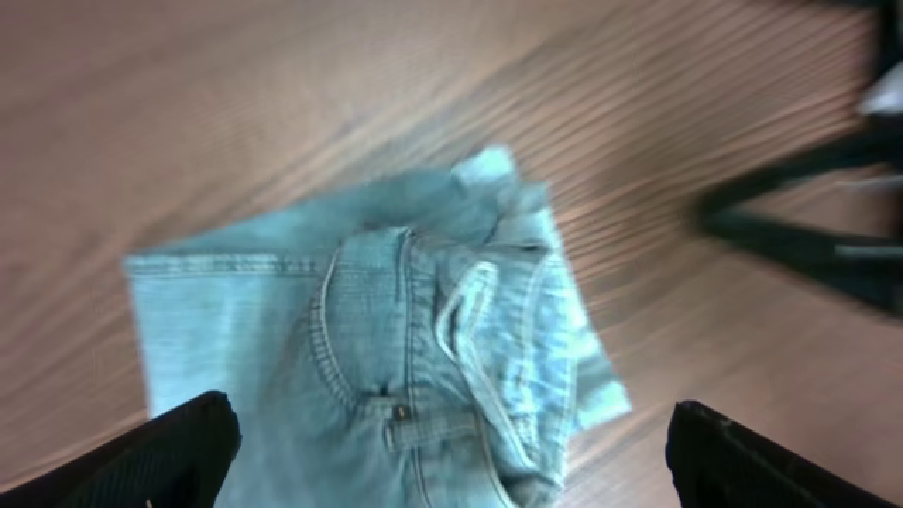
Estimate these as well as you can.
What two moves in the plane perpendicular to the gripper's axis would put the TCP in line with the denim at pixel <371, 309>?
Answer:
left 2.0 in and down 3.4 in
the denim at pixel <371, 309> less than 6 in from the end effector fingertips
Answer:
no
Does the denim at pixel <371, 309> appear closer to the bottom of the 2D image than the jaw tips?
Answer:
no
